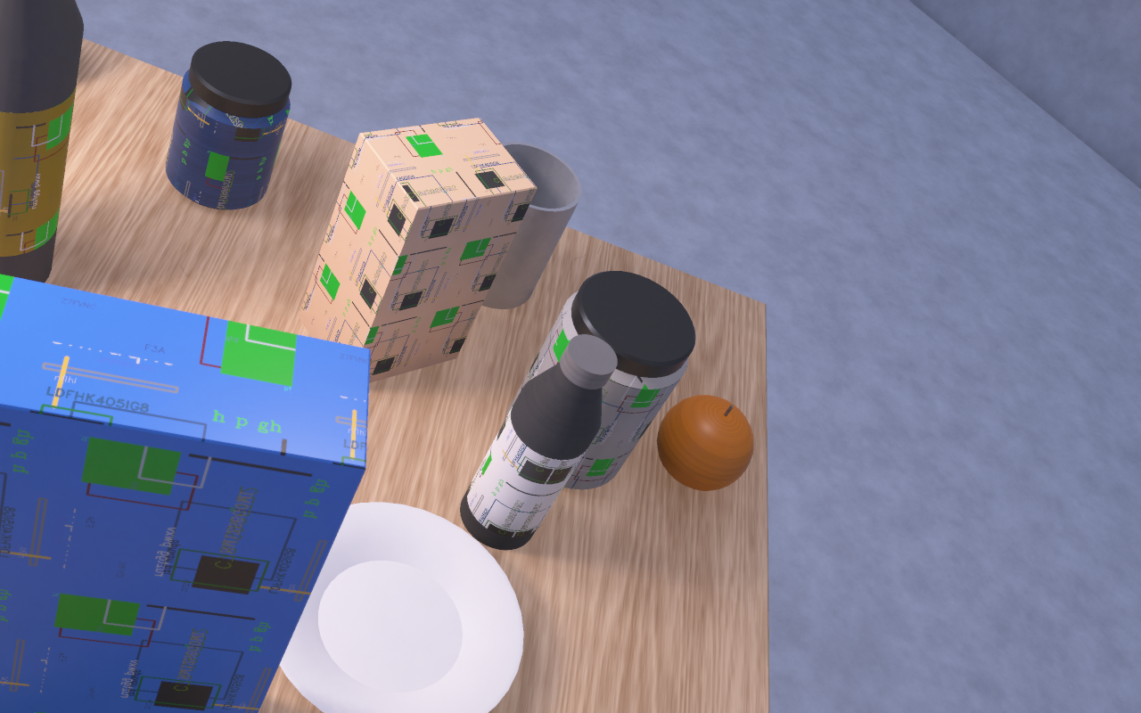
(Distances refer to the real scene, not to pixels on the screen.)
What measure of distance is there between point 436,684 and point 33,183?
36.8 centimetres

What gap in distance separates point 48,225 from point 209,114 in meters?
0.14

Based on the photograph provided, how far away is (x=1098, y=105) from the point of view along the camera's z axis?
3.05 m

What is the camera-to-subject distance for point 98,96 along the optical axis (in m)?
0.93

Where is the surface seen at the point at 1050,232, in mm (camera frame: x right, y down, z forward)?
(1048, -271, 2719)

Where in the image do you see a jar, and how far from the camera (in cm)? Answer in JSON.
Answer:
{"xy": [228, 125], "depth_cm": 83.8}

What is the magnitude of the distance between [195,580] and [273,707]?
20.5 centimetres

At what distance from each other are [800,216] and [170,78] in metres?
1.59

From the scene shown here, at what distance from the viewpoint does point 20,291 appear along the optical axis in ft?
1.43

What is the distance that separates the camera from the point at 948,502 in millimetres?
1976

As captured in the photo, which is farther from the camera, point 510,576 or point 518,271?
point 518,271

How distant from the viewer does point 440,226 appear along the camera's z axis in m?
0.75

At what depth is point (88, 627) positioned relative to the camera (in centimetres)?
50.4

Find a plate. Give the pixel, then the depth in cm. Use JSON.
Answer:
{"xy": [406, 619], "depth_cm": 72.6}

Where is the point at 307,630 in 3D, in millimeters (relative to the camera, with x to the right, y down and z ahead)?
(-146, 152, 692)

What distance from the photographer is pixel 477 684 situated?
0.71 metres

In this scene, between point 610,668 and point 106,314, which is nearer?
point 106,314

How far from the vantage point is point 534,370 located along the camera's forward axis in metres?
0.82

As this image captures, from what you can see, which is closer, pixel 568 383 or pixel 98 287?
pixel 568 383
